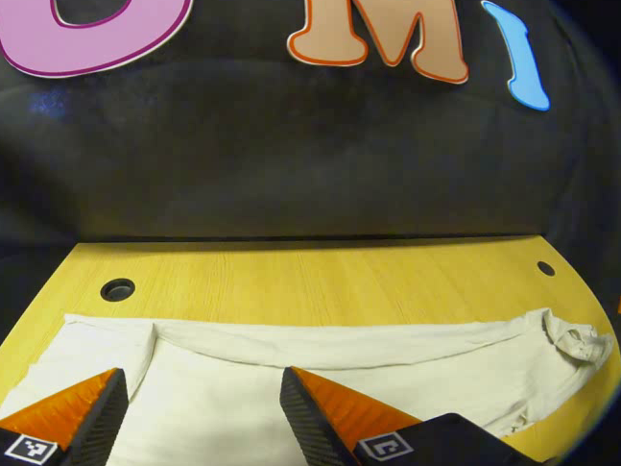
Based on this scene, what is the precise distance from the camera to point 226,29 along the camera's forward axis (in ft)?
0.848

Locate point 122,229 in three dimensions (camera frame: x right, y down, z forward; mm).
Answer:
(-294, -9, 418)

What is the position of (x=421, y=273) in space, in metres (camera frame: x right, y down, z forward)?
(0.194, 0.072, 0.498)

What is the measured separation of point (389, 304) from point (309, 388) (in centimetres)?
32.1

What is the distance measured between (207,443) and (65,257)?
1.523 feet

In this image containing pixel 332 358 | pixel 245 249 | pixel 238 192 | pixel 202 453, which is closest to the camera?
pixel 202 453

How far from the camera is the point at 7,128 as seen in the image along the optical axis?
0.796ft

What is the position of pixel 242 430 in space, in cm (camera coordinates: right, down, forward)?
(-4.6, 21.2, 23.1)

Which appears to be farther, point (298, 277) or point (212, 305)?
point (298, 277)

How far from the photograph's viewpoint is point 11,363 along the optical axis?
0.699 feet

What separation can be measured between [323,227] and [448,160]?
0.793 feet

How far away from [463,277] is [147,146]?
0.548 m

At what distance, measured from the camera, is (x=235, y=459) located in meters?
0.202

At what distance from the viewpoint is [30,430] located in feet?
0.162

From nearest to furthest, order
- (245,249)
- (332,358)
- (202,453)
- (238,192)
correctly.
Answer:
(202,453), (332,358), (238,192), (245,249)

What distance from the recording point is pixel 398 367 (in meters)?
0.319

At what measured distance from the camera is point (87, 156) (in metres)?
0.321

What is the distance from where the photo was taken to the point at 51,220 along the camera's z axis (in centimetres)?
37.0

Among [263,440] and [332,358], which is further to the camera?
[332,358]

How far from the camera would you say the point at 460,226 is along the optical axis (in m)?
0.563

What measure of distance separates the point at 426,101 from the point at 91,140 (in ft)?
1.496

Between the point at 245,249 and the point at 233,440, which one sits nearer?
the point at 233,440

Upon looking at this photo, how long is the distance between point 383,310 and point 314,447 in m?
0.332
